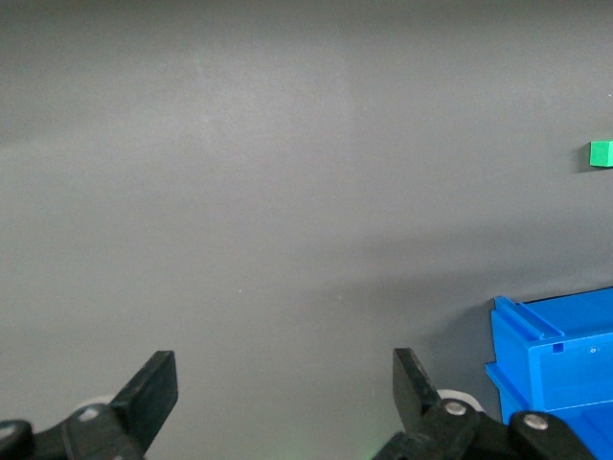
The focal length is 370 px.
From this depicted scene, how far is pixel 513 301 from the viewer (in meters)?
0.589

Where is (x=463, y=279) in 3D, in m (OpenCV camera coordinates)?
(0.242, 0.071, 0.584)

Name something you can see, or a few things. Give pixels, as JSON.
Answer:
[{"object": "green cube", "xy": [601, 154]}]

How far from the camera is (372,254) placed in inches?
22.81

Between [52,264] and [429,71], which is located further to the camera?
[52,264]

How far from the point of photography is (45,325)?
24.39 inches

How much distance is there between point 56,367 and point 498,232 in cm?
76.7

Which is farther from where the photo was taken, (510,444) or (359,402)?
(359,402)

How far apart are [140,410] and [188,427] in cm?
62.9

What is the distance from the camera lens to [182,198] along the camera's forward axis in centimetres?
56.8

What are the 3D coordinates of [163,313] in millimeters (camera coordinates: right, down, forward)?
(-241, 131, 610)

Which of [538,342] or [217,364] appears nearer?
[538,342]

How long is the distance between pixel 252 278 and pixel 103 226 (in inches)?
9.71

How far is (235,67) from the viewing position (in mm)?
525

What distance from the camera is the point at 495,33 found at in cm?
50.7

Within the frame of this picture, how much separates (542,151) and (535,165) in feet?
0.068

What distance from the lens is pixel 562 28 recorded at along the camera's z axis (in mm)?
503

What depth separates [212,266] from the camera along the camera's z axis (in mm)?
590
